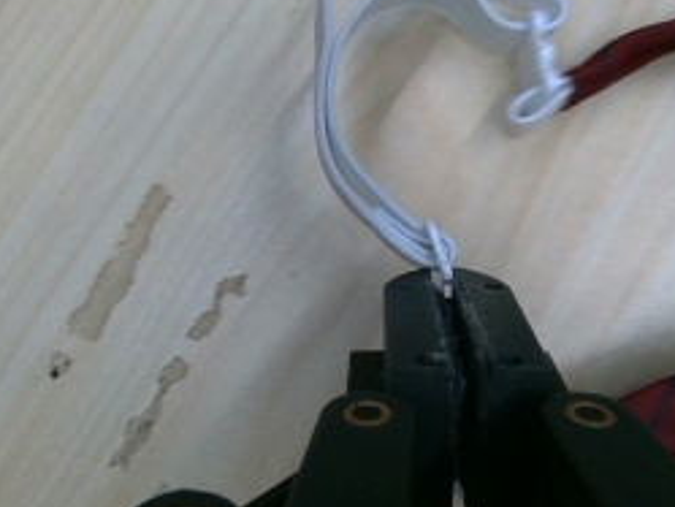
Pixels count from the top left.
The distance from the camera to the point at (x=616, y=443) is 0.06 m.
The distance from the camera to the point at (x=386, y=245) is 0.12 m.
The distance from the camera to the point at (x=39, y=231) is 0.14 m.
